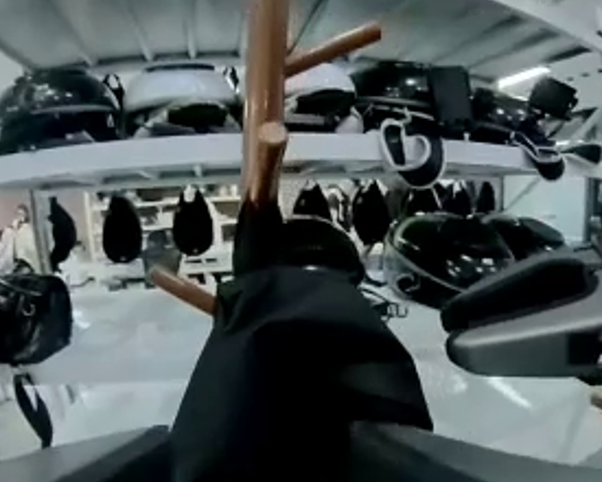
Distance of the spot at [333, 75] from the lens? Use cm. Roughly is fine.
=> 69
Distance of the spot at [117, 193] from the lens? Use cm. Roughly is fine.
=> 112
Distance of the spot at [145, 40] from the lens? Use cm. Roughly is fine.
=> 93
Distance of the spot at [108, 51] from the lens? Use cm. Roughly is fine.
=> 96
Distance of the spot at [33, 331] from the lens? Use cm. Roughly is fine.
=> 55
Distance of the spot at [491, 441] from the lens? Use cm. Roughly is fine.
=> 88
